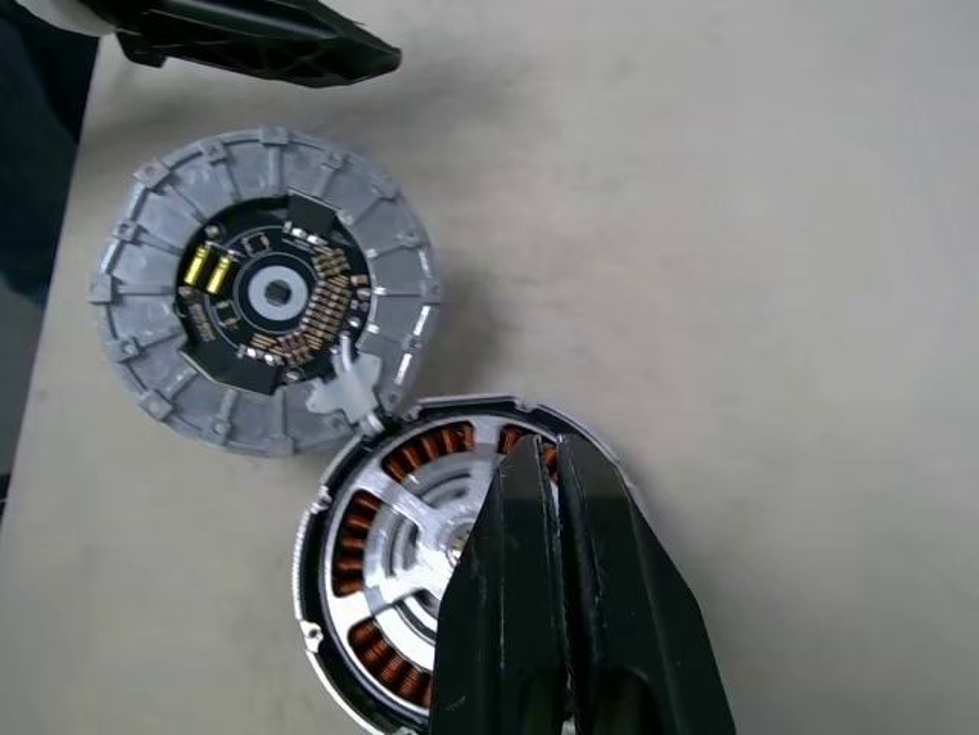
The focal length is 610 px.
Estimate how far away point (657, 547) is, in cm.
7.3
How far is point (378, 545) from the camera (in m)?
0.146
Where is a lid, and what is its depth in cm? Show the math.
Pixel: (266, 291)
Edges: (115, 228), (420, 355)
Size in the image = sqrt((420 - 115)^2 + (355 - 228)^2) = 330 px
Physical size ≈ 8.3 cm
Distance from the camera = focal length * physical size / size in the image = 610 * 8.3 / 330 = 15.3 cm
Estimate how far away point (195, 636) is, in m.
0.171
